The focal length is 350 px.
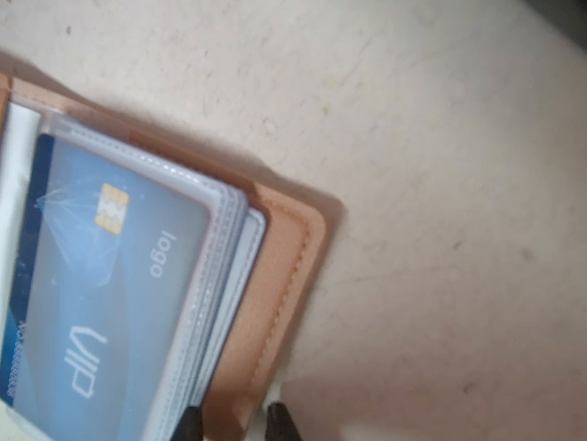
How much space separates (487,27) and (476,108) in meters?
0.014

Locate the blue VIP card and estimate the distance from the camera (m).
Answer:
[106, 301], 0.089 m

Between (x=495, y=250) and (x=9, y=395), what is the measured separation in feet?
0.468

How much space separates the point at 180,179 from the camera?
0.081 m

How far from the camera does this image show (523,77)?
0.076m

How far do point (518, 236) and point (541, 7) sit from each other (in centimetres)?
4.1

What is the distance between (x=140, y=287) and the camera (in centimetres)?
8.7

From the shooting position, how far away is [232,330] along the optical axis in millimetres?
93

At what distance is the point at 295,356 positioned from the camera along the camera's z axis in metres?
0.095

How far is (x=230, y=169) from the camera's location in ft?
0.292

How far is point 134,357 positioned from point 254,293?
0.121 feet

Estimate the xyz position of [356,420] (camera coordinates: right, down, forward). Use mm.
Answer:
(15, 48, 94)

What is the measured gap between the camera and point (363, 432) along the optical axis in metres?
0.094

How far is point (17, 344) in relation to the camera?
0.096 m

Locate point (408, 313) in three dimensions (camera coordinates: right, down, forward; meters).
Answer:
(0.026, 0.021, 0.087)

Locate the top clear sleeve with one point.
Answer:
(229, 230)

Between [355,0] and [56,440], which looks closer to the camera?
[355,0]

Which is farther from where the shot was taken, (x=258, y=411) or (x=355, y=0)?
(x=258, y=411)
